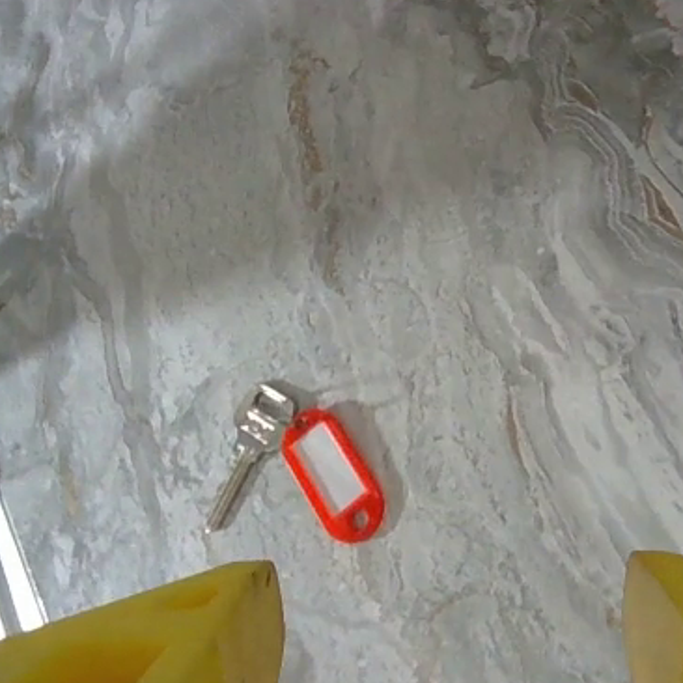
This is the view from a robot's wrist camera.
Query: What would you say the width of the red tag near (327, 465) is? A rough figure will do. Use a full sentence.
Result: A gripper closing on the red tag near (327, 465) needs an opening of about 2 centimetres.
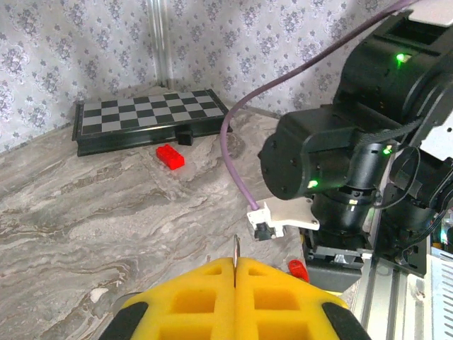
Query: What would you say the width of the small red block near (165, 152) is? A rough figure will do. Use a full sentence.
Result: A gripper closing on the small red block near (165, 152) needs an opening of about 3 centimetres.
